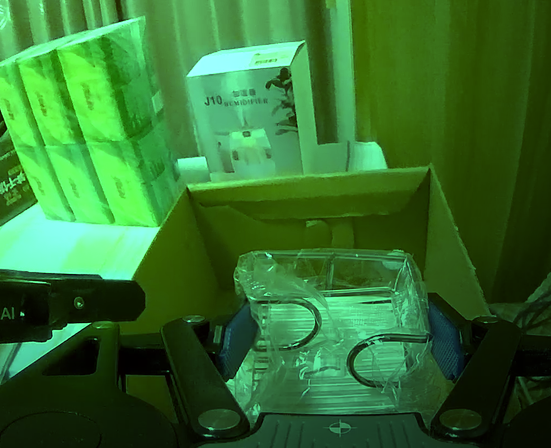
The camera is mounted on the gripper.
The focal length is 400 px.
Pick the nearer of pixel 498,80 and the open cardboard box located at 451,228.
the open cardboard box located at 451,228
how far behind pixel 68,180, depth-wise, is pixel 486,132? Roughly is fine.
8 centimeters
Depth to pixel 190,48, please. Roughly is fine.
137 centimeters
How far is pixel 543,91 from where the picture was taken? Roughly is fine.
57 centimeters
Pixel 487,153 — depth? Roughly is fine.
65 centimeters
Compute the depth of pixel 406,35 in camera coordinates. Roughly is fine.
54 centimeters
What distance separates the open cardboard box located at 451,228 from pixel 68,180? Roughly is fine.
51 centimeters
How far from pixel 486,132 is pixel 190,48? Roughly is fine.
111 centimeters
